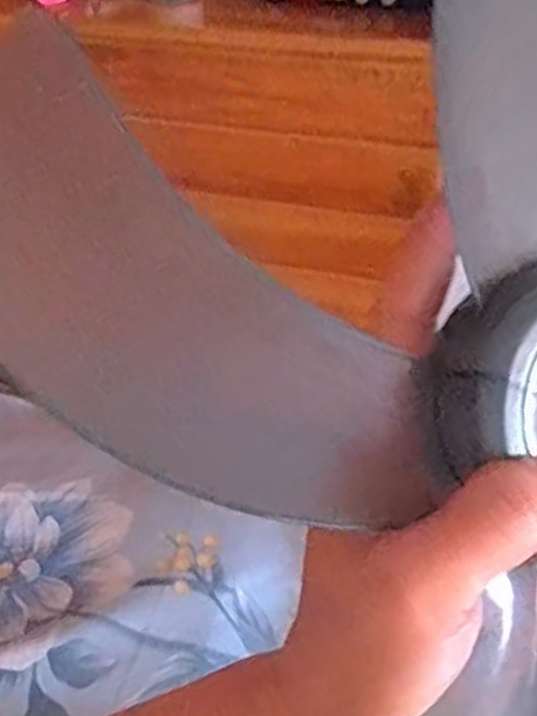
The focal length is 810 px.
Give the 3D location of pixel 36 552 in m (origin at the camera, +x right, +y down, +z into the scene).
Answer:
(-0.207, 0.173, 0.706)

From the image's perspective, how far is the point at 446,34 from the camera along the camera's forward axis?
0.208 metres

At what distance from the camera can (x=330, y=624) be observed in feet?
0.705

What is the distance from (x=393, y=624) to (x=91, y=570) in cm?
53.5

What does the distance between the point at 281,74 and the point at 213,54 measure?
0.200ft

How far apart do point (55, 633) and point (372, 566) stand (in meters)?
0.503

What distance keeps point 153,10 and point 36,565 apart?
50.5 cm

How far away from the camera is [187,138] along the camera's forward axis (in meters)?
0.693

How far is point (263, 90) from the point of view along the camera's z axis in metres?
0.653

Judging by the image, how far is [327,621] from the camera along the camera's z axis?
21.6 cm

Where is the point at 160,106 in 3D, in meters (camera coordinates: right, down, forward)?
(-0.093, -0.213, 0.679)

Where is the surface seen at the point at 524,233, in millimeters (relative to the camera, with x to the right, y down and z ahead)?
(69, -34, 230)

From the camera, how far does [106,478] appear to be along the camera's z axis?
760 millimetres

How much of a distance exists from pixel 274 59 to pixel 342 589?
51.8 centimetres

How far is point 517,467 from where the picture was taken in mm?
201

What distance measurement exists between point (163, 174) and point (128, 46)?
0.373 feet

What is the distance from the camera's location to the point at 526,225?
230mm

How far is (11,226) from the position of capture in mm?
815
